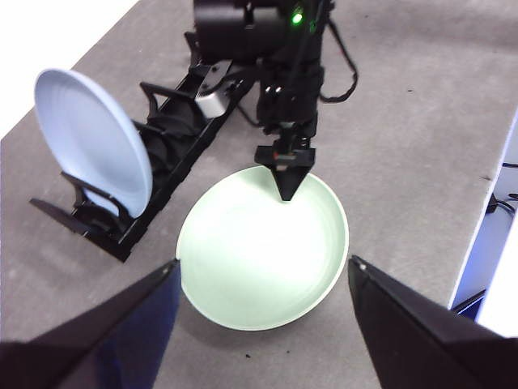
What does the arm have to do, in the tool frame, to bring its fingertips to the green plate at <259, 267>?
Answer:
left 0.7 cm, down 15.6 cm, forward 25.5 cm
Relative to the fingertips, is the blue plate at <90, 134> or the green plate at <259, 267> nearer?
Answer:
the green plate
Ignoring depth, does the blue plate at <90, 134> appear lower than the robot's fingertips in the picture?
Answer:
no
